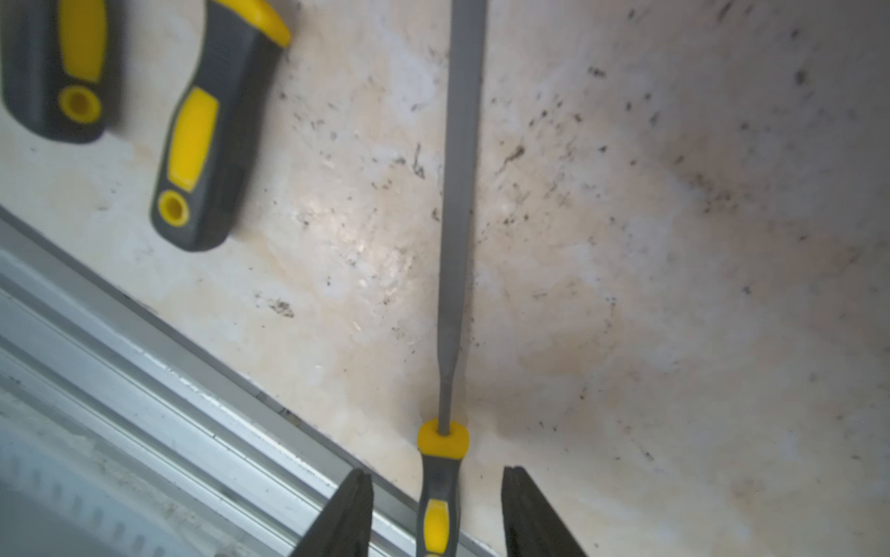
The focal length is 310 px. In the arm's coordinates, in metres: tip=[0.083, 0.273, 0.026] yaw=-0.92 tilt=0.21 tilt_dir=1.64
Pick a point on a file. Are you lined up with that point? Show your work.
File: at (459, 192)
Spot straight below the gripper: (445, 447)
Offset right in the image ≈ 0.003 m
Offset up in the image ≈ 0.075 m
Image right, in the arm's axes = (cos(yaw), sin(yaw)) = (cos(-0.92), sin(-0.92)) = (0.606, -0.796)
Image up, in the arm's axes = (-sin(yaw), cos(yaw)) = (0.796, 0.606)
Move = offset right * image right + offset up * image up = 0.003 * (0.606, -0.796) + 0.075 * (0.796, 0.606) = (0.062, 0.043) m
New position = tip + move = (0.083, 0.273) + (0.062, 0.043) = (0.145, 0.316) m
Distance to move = sqrt(0.062^2 + 0.043^2) = 0.075 m
Lined up (within 0.02 m)? 0.075 >= 0.02, so no
